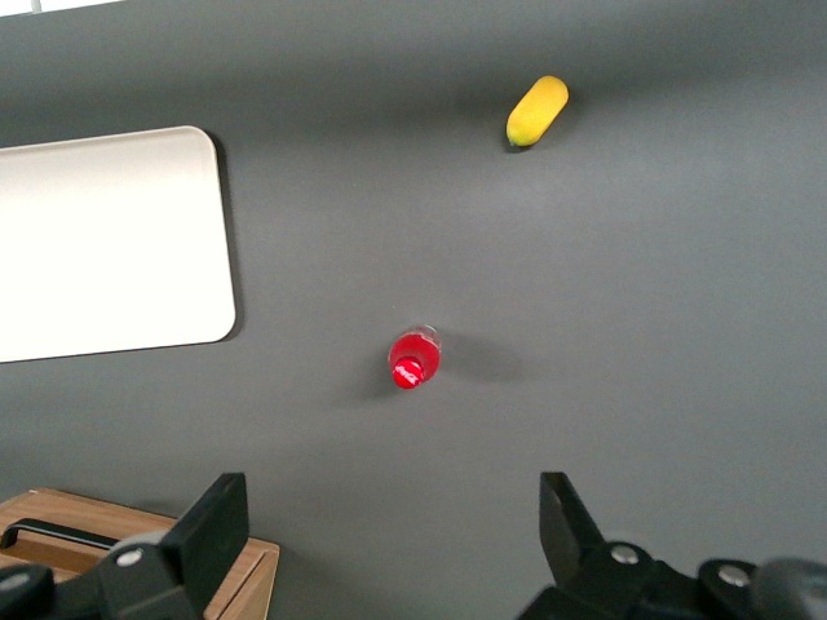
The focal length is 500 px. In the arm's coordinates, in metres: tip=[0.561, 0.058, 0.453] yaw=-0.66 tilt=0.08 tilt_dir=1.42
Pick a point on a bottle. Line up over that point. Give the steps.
Bottle: pixel (414, 359)
Spot straight below the gripper: (425, 342)
Gap right in the image ≈ -0.010 m
Gap up in the image ≈ -0.010 m
Image right, in the arm's axes = (cos(yaw), sin(yaw)) = (cos(-0.66), sin(-0.66)) = (0.790, -0.613)
Image up, in the arm's axes = (-sin(yaw), cos(yaw)) = (0.613, 0.790)
Move = gap right × image right + gap up × image up = -0.010 × (0.790, -0.613) + (-0.010) × (0.613, 0.790) = (-0.014, -0.002) m
Target = tip + move = (0.561, 0.058) + (-0.014, -0.002) = (0.547, 0.056) m
Distance to move = √((-0.014)² + (-0.002)²) = 0.014 m
Lined up before moving (within 0.02 m)? 0.014 < 0.02, so yes
